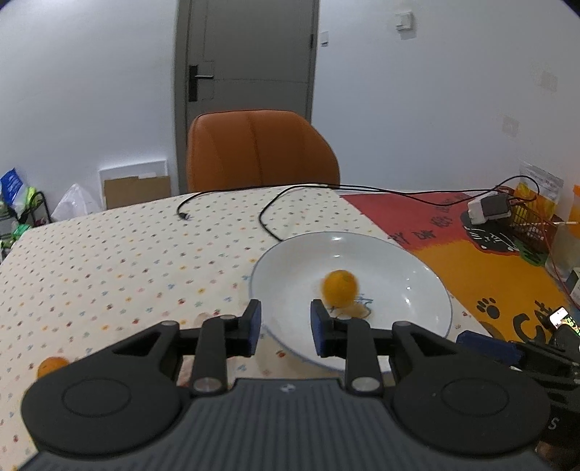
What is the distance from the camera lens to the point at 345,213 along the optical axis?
1.615 ft

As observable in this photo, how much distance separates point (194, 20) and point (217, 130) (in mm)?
1220

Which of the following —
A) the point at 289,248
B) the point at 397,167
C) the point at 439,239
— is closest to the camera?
the point at 289,248

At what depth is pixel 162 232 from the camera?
15.46 inches

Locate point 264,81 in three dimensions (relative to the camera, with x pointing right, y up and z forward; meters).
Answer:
(-0.146, 1.013, 1.486)

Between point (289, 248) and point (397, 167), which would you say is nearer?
point (289, 248)

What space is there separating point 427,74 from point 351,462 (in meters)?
1.122

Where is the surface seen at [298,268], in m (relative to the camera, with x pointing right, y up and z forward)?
(0.013, -0.031, 0.310)

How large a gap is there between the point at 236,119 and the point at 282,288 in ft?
1.828

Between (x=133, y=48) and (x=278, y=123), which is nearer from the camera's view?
(x=278, y=123)

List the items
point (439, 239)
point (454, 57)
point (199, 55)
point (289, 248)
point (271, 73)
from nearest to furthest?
point (289, 248)
point (439, 239)
point (454, 57)
point (199, 55)
point (271, 73)

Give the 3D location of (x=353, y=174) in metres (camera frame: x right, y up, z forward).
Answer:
(0.359, 0.367, 1.398)

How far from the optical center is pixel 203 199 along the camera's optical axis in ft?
1.649

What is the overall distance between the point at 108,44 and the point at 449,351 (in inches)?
73.94

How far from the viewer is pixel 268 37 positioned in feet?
4.375

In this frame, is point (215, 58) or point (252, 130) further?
point (215, 58)

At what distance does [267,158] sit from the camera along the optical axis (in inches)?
28.97

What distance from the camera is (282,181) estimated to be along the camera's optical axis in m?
0.766

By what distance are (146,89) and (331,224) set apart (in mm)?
1501

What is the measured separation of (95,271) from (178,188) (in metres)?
1.459

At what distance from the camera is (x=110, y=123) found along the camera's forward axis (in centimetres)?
126.5

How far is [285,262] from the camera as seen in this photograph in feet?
0.999

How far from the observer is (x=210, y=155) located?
0.577 meters
